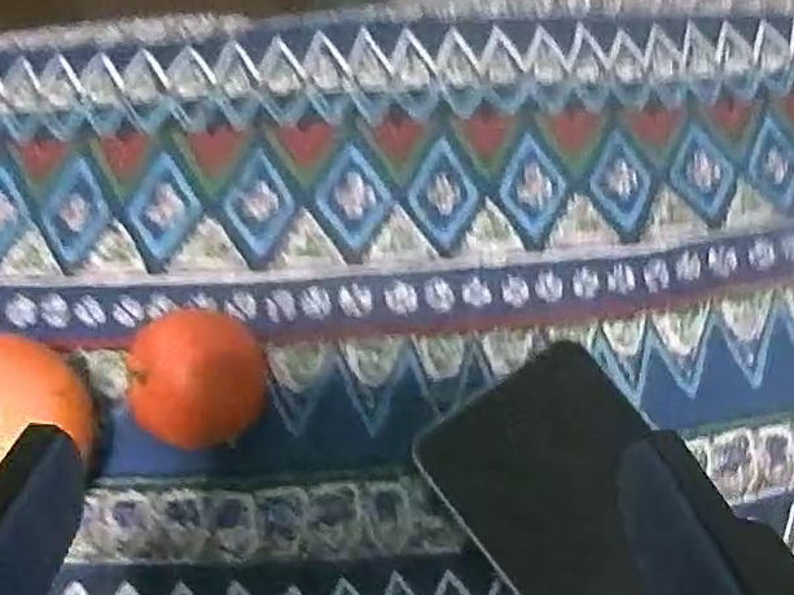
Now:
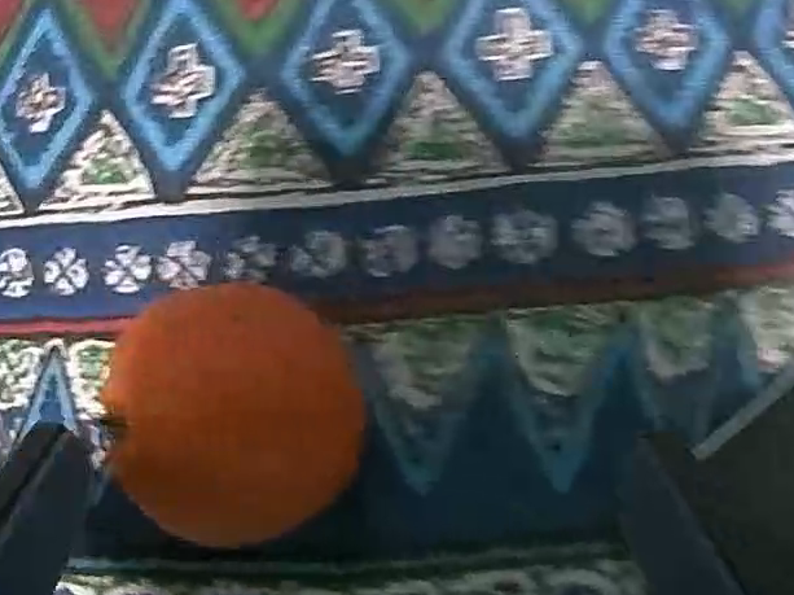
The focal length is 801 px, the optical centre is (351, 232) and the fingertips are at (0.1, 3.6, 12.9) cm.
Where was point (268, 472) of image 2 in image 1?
[210, 425]
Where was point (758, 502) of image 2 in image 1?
[469, 461]
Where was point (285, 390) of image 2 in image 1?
[220, 381]
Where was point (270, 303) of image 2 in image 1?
[214, 331]
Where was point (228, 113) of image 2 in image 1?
[191, 226]
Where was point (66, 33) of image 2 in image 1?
[94, 171]
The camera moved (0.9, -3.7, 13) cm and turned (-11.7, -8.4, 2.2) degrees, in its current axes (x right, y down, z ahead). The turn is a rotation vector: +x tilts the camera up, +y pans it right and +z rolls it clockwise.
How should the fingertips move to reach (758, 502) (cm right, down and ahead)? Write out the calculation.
Same point in image 1: (469, 461)
Lens distortion: too large to triangulate
Depth ≈ 13.1 cm
Right of the camera ≈ 7.7 cm
Down from the camera ≈ 5.1 cm
From the fingertips = (right, down, depth) − fingertips = (7.7, 5.1, 13.1) − (0.1, 3.6, 12.9) = (7.6, 1.5, 0.2) cm
Between the fingers? no
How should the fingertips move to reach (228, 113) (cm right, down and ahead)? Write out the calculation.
Same point in image 1: (191, 226)
Lens distortion: small
Without the rotation = (191, 226) rotated by (11.7, 8.4, -2.2) degrees = (305, 65)
Disparity in x = 305 − 228 = 77 px
Pixels from centre = 305 − 351 = -46 px
Depth = (focal length × move right − pixels from centre × move ahead) / disparity = (801 × 0.9 − (-46) × 13) / 77 = (720.9 − (-598)) / 77 = 1318.9 / 77 = 17.1 cm
Right of the camera = (x − centre x) × depth / focal length = (228 − 351) × 17.1 / 801 = -2.6 cm
Down from the camera = (y − centre y) × depth / focal length = (113 − 232) × 17.1 / 801 = -2.5 cm
From the fingertips = (right, down, depth) − fingertips = (-2.6, -2.5, 17.1) − (0.1, 3.6, 12.9) = (-2.7, -6.1, 4.2) cm
Between the fingers? no
